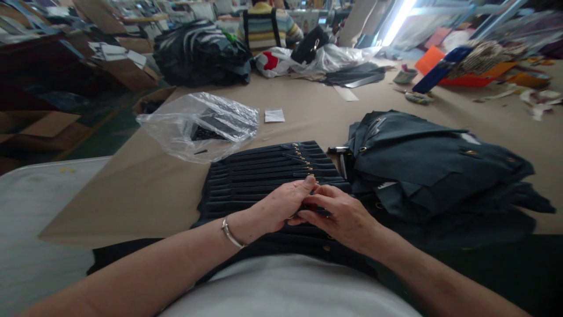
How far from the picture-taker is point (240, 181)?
1.057ft

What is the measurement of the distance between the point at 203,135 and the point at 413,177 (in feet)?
1.962

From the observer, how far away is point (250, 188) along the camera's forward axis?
306 mm

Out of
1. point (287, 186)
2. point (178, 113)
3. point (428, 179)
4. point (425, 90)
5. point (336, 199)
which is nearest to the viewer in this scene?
point (336, 199)

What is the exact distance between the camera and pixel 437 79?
0.611m

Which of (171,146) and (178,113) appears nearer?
(178,113)

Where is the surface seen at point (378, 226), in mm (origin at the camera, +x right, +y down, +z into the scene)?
(128, 118, 185)

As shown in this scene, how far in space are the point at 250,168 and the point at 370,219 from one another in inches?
10.48

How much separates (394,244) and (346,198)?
82 mm

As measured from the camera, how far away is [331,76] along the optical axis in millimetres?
736

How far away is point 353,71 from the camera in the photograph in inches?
29.93

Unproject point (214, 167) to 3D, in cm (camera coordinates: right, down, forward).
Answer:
(-17.6, 2.4, 35.5)

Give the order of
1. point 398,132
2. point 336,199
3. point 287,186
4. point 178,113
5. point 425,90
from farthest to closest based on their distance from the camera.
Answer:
point 425,90 → point 398,132 → point 178,113 → point 287,186 → point 336,199

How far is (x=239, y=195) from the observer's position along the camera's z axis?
0.966ft

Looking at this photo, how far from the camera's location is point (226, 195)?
297 mm

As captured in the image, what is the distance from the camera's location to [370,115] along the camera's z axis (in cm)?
47.2

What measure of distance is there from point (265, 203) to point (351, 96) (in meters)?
0.735

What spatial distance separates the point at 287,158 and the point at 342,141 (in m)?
0.230

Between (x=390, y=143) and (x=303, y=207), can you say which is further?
(x=390, y=143)

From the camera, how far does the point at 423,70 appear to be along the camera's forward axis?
2.559 ft

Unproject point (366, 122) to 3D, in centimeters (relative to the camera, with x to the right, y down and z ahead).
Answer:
(28.2, -17.0, 46.7)

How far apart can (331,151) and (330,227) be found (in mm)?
289
